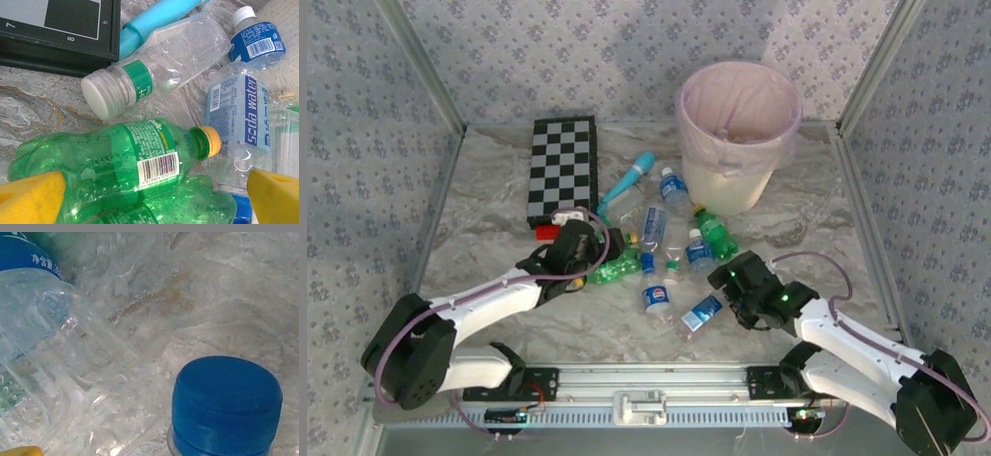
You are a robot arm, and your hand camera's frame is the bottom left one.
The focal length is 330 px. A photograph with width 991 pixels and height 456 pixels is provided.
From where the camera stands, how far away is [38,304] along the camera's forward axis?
0.407 ft

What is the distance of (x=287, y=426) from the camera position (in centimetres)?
11.1

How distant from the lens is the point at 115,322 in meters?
0.15

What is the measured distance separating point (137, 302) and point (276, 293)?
0.190ft

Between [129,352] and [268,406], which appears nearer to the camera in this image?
[268,406]

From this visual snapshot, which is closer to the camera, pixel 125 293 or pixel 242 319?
pixel 242 319

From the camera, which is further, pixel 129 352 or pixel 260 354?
pixel 129 352

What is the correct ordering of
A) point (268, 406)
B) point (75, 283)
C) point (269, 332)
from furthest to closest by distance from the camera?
1. point (75, 283)
2. point (269, 332)
3. point (268, 406)

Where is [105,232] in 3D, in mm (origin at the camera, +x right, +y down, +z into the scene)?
(-18, -46, 135)

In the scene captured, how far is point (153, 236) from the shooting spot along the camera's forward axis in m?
0.12

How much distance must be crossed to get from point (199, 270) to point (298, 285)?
0.03m

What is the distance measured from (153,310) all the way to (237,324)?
0.04m

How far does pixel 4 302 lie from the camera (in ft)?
0.40

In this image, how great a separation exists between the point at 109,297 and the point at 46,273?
0.03 m

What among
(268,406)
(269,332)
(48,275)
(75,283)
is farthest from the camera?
(75,283)

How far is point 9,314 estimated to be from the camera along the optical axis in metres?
0.12

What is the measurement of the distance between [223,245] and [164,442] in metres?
0.09

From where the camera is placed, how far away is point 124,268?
0.441 feet

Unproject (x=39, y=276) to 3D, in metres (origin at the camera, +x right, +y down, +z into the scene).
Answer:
(-0.042, -0.026, 0.130)

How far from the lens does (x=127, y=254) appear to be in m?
0.13

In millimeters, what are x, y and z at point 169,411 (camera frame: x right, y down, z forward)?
(9, 30, 143)

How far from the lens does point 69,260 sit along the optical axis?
0.15 metres

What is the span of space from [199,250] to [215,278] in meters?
0.01
